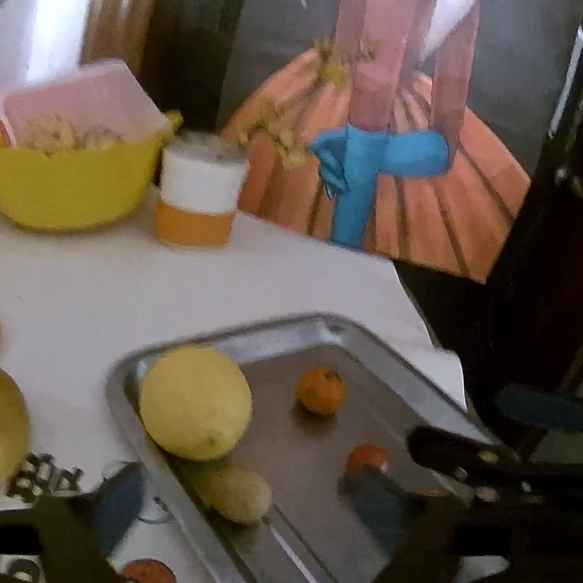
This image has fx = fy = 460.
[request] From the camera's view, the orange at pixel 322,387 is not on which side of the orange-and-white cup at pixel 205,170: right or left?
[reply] left
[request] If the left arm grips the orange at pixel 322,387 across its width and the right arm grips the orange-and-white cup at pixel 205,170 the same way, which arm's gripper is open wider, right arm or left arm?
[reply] right arm
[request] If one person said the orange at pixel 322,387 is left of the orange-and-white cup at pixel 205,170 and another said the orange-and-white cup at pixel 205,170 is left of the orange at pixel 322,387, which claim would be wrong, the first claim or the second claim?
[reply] the first claim
